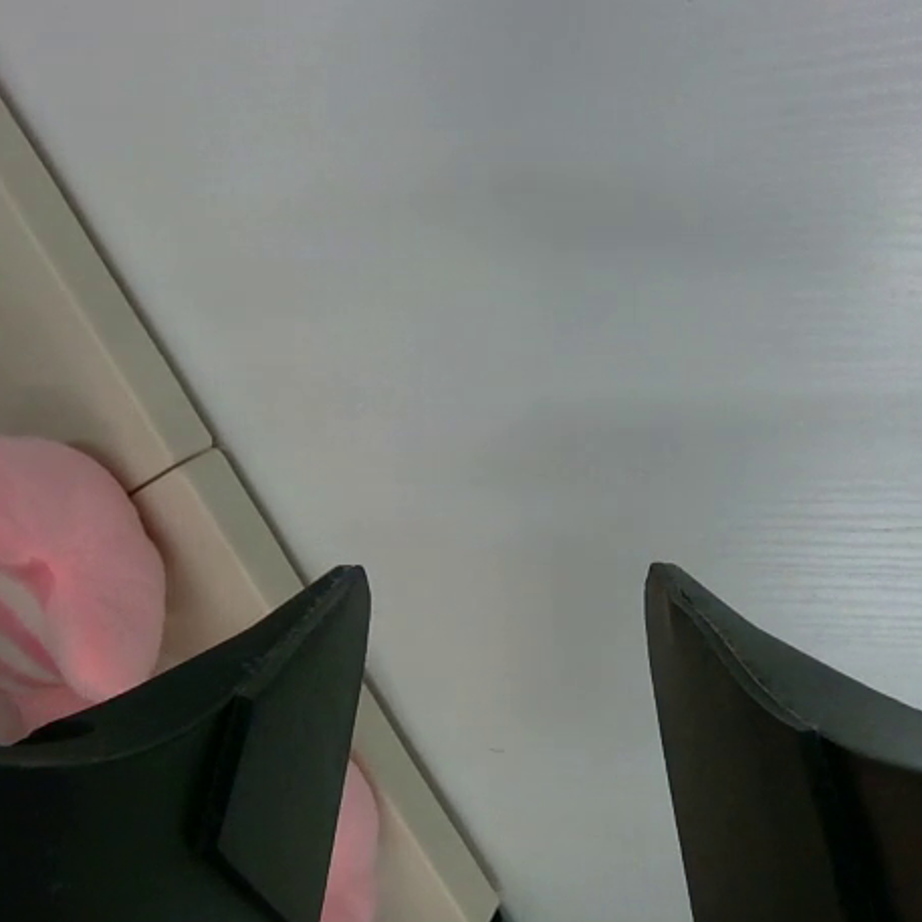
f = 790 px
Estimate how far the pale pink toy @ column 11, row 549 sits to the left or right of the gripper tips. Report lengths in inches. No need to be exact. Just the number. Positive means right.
-6
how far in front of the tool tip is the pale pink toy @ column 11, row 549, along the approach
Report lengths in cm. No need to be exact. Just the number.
6
